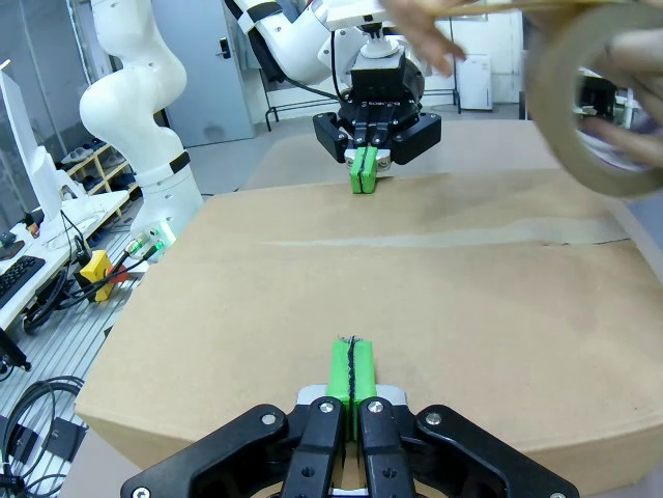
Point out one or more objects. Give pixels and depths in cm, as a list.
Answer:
- keyboard (19,278): 66.7 cm
- emergency-stop button (96,268): 64.5 cm

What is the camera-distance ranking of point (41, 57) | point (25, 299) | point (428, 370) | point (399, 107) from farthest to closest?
1. point (41, 57)
2. point (25, 299)
3. point (399, 107)
4. point (428, 370)

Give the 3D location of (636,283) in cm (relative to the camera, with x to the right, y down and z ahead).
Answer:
(17.1, 1.5, 16.2)

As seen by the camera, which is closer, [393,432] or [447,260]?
[393,432]

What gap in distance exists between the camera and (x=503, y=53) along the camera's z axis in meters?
3.359

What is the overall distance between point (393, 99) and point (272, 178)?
33.6 cm

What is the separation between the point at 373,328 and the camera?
18.0cm

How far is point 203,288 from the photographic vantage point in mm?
230

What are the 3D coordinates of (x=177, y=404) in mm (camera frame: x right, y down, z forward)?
(-75, 71, 162)

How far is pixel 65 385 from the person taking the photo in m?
0.463

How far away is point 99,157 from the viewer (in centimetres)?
278.1

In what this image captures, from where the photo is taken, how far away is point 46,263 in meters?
0.730

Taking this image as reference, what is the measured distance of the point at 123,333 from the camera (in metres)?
0.211

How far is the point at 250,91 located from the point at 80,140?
1.861 meters

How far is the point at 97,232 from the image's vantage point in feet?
3.039

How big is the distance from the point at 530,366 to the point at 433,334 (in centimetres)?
4.8

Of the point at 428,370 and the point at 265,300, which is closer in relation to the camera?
the point at 428,370

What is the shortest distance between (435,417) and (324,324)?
0.331 feet
